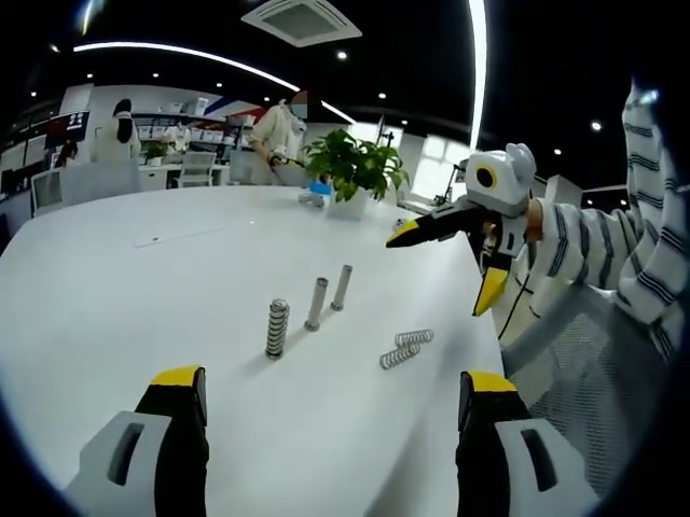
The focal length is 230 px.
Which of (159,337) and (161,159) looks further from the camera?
(161,159)

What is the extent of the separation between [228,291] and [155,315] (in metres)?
0.099

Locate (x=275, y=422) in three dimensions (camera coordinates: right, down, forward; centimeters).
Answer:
(-4.6, 11.0, 13.0)

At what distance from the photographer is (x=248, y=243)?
41.1 cm

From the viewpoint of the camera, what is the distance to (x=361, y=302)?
0.317 m

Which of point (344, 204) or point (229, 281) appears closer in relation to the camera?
point (229, 281)

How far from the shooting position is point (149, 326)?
162 mm

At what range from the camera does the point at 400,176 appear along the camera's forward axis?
0.809m

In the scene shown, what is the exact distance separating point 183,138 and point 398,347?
5.194 m

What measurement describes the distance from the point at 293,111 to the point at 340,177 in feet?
3.670

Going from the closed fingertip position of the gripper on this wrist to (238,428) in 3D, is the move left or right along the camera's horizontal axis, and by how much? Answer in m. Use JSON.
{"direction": "left", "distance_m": 0.073}

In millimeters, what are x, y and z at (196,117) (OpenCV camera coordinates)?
(-3524, -3700, 3874)

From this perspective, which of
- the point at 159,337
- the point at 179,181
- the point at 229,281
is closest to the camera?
the point at 159,337

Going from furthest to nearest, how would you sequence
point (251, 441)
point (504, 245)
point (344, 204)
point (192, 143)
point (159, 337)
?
point (192, 143), point (344, 204), point (504, 245), point (159, 337), point (251, 441)

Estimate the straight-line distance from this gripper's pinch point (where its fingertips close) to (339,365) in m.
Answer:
0.091

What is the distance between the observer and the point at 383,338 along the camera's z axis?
0.825 feet

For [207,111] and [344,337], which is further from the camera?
[207,111]

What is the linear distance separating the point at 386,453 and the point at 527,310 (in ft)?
12.547

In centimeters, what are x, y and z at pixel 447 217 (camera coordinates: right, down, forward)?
(13.4, -6.3, 25.5)

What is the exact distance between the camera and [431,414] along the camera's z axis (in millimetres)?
160

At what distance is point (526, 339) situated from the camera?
0.237 m

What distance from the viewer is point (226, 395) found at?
0.450 ft

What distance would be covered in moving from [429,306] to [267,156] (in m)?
1.449

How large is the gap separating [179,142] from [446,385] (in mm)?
5162

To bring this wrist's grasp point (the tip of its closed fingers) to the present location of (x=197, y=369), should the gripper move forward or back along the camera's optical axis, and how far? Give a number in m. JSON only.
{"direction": "back", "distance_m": 0.027}

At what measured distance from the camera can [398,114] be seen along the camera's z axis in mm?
4315

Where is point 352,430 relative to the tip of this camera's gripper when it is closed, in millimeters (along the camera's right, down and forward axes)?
(6, 63, 23)
